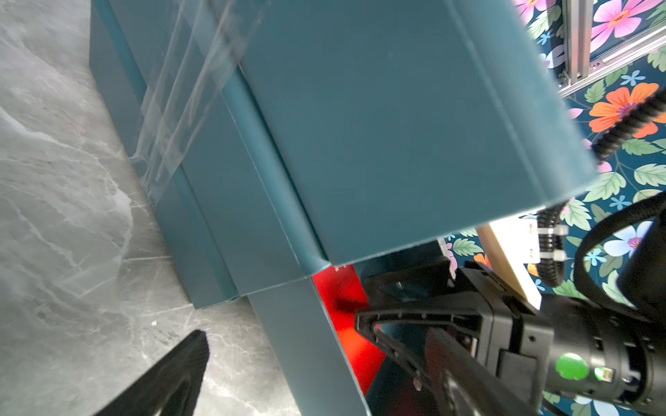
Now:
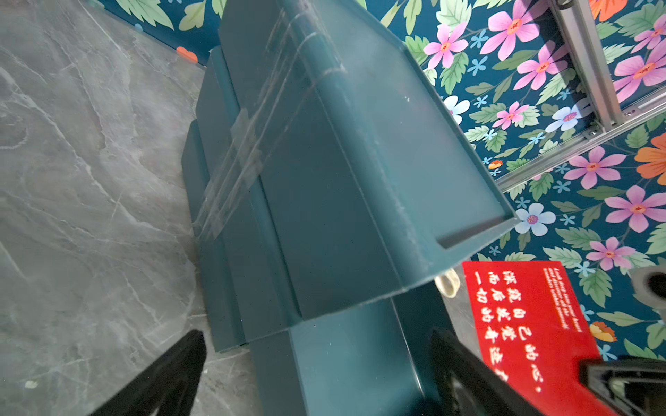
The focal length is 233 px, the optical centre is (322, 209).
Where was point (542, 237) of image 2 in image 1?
hidden
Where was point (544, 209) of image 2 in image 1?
hidden
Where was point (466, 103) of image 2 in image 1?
hidden
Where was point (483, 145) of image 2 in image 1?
hidden
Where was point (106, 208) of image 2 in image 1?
out of view
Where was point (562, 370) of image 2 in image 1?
moved
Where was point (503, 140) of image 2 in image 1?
hidden
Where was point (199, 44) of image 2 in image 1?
out of view
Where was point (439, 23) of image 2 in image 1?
out of view
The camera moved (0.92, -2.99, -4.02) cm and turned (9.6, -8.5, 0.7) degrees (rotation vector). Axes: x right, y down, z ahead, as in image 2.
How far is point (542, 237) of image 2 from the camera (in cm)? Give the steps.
In image 1: hidden, so can't triangulate
Depth by eye ≈ 63.1 cm
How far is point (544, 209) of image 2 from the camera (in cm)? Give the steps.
In image 1: hidden, so can't triangulate
Depth by eye ≈ 64.0 cm
